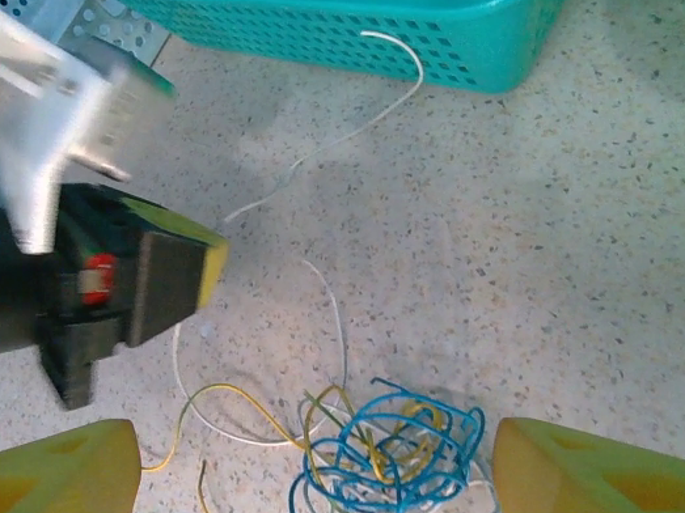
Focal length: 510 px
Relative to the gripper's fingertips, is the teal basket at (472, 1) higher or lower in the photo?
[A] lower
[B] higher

[B] higher

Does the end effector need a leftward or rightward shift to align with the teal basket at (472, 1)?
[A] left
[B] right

[B] right

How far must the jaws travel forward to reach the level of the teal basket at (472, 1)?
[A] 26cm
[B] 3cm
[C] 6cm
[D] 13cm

[D] 13cm

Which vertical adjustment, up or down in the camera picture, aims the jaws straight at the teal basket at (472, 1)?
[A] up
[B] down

[A] up

